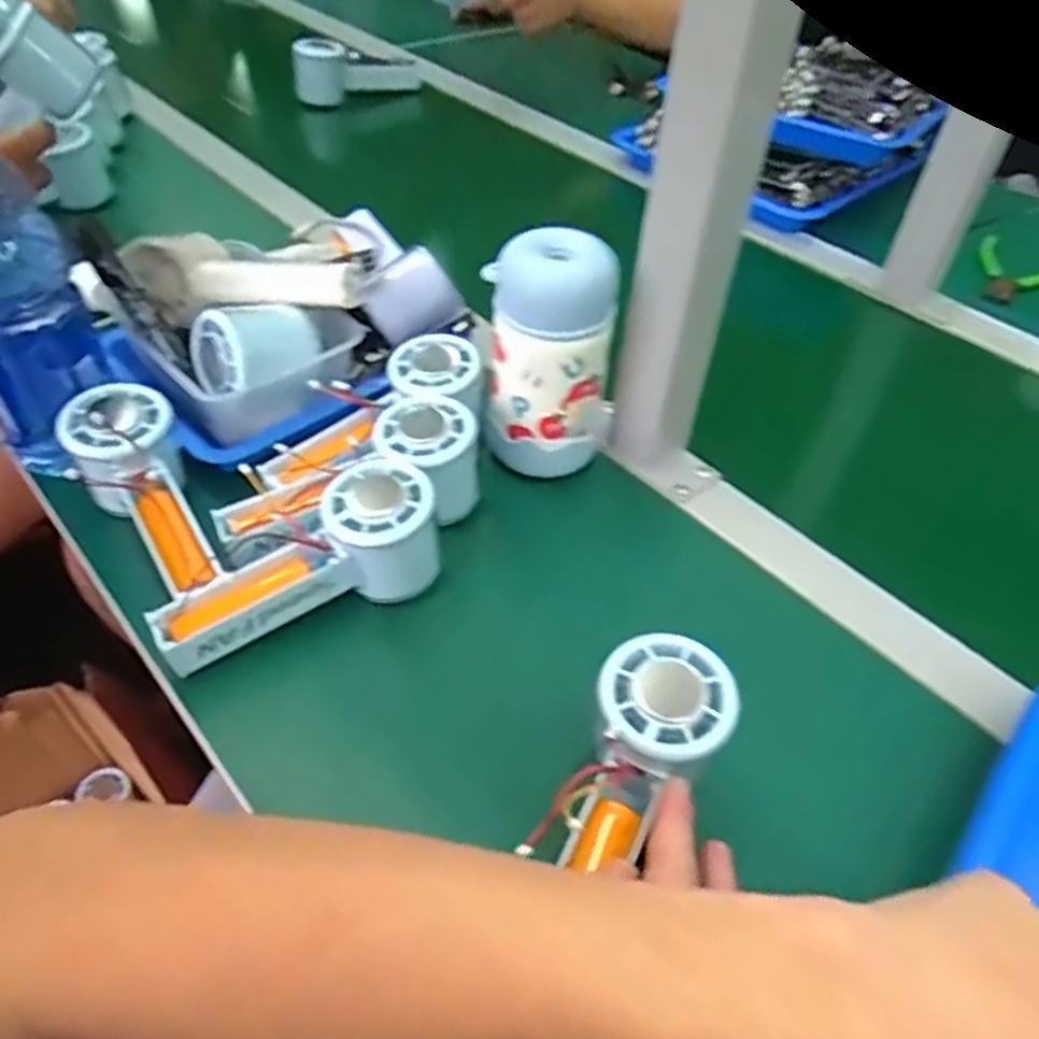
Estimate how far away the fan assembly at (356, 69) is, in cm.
98.6
